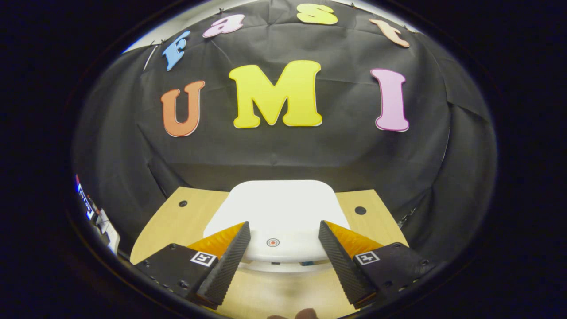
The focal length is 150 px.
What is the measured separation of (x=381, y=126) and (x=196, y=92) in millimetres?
804

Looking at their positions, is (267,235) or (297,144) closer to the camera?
(267,235)

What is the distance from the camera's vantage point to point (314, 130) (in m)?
0.507

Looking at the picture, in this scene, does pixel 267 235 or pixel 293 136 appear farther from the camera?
pixel 293 136

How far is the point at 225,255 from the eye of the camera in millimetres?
75

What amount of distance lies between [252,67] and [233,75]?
8.5 cm

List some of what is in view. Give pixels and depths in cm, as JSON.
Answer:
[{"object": "bin lid", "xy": [277, 212], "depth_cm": 20.8}]

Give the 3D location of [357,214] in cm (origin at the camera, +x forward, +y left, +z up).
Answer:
(50.8, -31.2, -24.1)

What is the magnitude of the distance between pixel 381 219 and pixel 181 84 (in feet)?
3.848

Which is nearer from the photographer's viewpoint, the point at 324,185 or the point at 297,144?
the point at 324,185

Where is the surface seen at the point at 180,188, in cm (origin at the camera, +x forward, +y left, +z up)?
(67.9, 64.0, -16.9)

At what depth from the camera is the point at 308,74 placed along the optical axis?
40.9 centimetres

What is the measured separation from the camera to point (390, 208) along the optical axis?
632mm

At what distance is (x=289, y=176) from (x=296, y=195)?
35.6cm

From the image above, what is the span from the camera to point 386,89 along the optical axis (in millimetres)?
353

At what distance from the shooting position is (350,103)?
17.13 inches

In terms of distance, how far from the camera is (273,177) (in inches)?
24.18

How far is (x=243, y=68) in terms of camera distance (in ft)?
1.343
